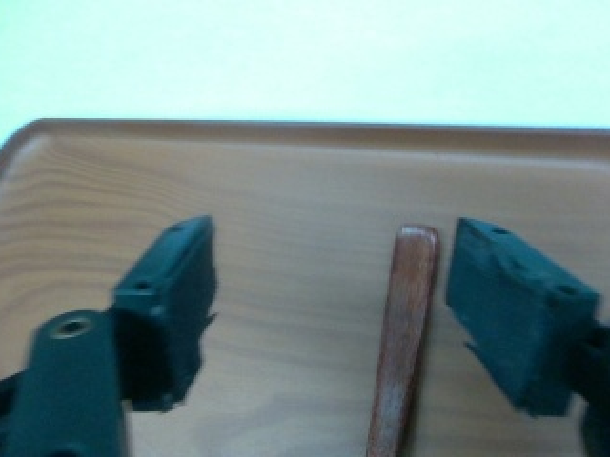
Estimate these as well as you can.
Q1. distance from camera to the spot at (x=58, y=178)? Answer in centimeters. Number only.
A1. 26.4

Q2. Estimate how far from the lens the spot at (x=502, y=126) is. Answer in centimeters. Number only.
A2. 16.5

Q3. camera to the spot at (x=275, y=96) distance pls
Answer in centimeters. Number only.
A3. 23.0

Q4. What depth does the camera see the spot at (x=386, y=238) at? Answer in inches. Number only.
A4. 6.7

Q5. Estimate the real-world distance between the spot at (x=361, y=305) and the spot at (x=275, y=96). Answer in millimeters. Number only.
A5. 130

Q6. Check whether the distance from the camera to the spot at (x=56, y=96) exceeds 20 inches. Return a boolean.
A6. false

